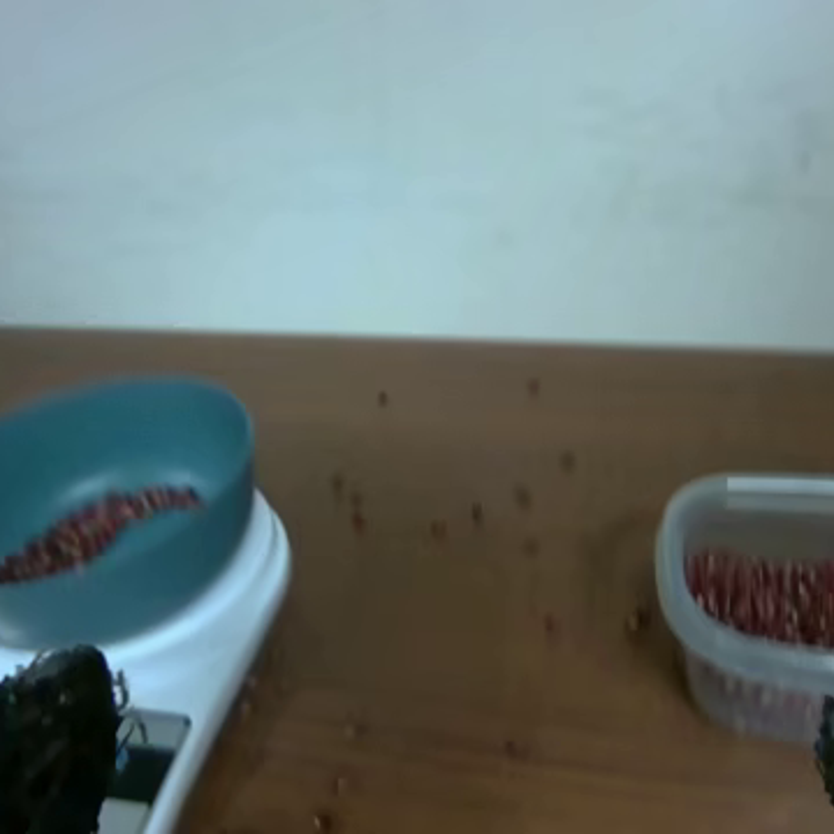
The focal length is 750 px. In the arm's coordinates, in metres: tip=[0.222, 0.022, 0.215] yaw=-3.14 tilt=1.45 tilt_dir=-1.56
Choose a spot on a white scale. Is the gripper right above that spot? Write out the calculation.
White scale: pixel (186, 661)
Going straight down, the gripper lands: below the picture
Offset right in the picture ≈ -0.153 m
Offset up in the picture ≈ 0.180 m
Picture right, in the arm's axes = (cos(yaw), sin(yaw)) = (cos(-3.14), sin(-3.14)) = (-1.000, -0.002)
Picture up, in the arm's axes = (-sin(yaw), cos(yaw)) = (0.002, -1.000)
Move = offset right · picture right + offset up · picture up = -0.153 · (-1.000, -0.002) + 0.180 · (0.002, -1.000) = (0.153, -0.180) m
Target = tip + move = (0.222, 0.022) + (0.153, -0.180) = (0.375, -0.158) m
Distance to move = √(0.153² + (-0.180)²) = 0.236 m
Lined up (within 0.02 m)? 0.236 ≥ 0.02, so no
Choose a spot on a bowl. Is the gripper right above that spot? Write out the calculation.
Bowl: pixel (123, 436)
Going straight down, the gripper lands: below the picture
Offset right in the picture ≈ -0.220 m
Offset up in the picture ≈ 0.304 m
Picture right, in the arm's axes = (cos(yaw), sin(yaw)) = (cos(-3.14), sin(-3.14)) = (-1.000, -0.002)
Picture up, in the arm's axes = (-sin(yaw), cos(yaw)) = (0.002, -1.000)
Move = offset right · picture right + offset up · picture up = -0.220 · (-1.000, -0.002) + 0.304 · (0.002, -1.000) = (0.221, -0.304) m
Target = tip + move = (0.222, 0.022) + (0.221, -0.304) = (0.443, -0.282) m
Distance to move = √(0.221² + (-0.304)²) = 0.376 m
Lined up (within 0.02 m)? 0.376 ≥ 0.02, so no
